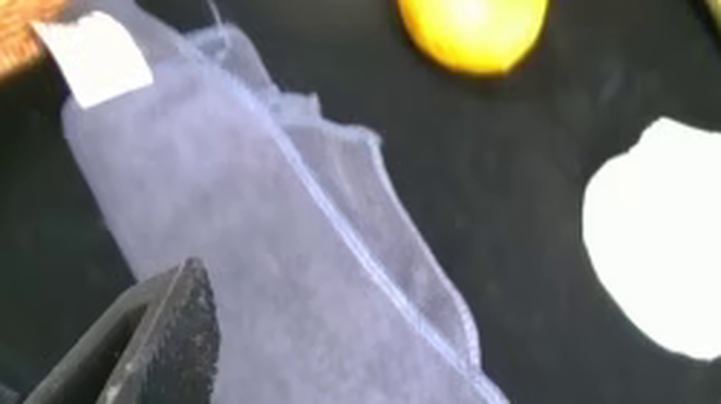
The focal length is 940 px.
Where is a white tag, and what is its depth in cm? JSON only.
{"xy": [93, 50], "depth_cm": 30.7}
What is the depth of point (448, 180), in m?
0.390
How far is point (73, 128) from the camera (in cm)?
30.7
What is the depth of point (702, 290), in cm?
41.5
